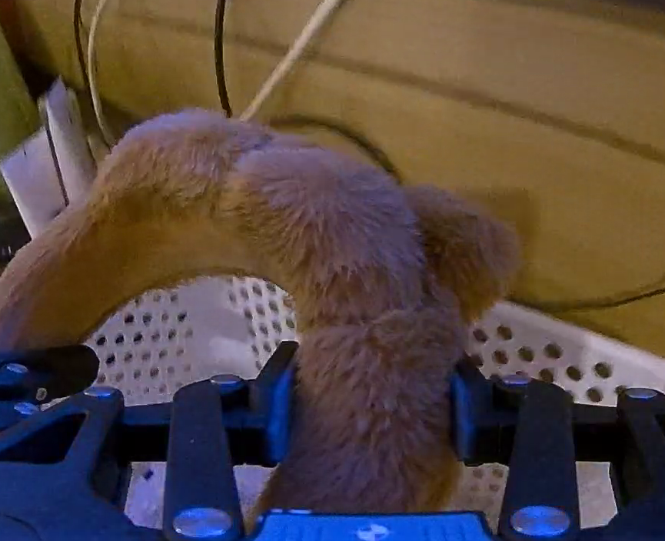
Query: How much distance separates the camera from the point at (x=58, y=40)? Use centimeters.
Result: The depth is 71.7 centimeters.
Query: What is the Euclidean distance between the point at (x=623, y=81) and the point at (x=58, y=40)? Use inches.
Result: About 30.1 inches, straight-line.
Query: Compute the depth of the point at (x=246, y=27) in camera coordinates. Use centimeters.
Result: Looks like 39.4 centimeters.
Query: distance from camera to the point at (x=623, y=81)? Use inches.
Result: 8.8 inches from the camera.
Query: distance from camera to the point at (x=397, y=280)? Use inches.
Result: Depth: 4.9 inches.
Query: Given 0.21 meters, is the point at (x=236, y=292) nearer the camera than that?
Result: no
